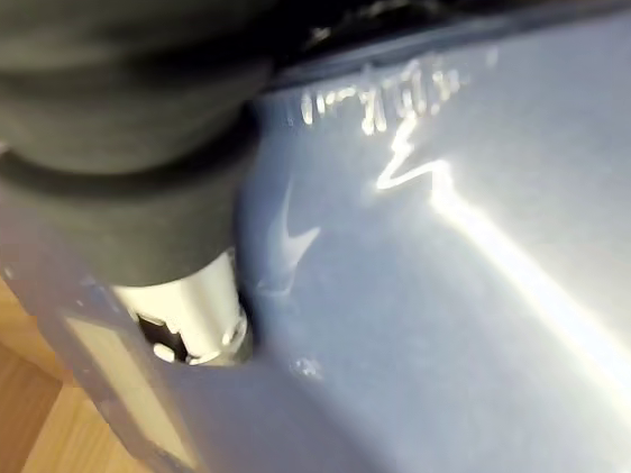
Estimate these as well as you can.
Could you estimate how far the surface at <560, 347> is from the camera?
65 mm
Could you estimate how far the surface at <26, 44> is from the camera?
43 mm
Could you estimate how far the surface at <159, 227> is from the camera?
64 mm
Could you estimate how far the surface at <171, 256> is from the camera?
69 mm
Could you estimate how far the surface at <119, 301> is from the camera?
125 mm
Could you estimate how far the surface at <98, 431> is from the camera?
523 mm
